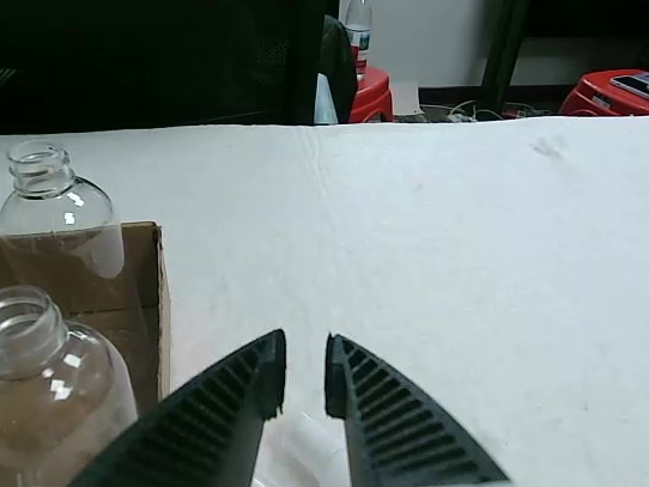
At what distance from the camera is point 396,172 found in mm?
425

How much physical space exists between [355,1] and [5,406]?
1388 millimetres

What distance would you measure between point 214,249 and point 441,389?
0.538 feet

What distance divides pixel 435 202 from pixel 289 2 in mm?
303

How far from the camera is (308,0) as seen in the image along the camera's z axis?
22.26 inches

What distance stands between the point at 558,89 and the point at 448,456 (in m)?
2.590

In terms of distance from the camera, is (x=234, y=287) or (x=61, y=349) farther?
(x=234, y=287)

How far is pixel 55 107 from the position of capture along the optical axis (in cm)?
59.7

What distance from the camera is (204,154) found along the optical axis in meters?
0.432

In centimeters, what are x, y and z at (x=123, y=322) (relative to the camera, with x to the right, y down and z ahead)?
(-10.2, 4.0, 27.6)

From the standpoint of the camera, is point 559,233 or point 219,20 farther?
point 219,20

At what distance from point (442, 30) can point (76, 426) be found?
2.219 meters

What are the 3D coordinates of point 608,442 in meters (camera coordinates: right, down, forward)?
(0.130, 0.091, 0.246)

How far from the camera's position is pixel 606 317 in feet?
1.016

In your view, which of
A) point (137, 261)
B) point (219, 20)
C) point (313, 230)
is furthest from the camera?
point (219, 20)

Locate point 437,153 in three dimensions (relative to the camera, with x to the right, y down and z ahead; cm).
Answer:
(9.4, -7.5, 45.1)

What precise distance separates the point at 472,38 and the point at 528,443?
216.5cm

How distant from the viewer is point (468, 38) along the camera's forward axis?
2153 mm

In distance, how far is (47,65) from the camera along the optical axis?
1.848 ft

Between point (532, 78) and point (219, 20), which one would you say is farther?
point (532, 78)

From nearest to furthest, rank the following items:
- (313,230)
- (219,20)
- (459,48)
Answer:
(313,230) < (219,20) < (459,48)

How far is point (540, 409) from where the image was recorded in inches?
10.17

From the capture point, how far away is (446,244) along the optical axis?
35.7 centimetres
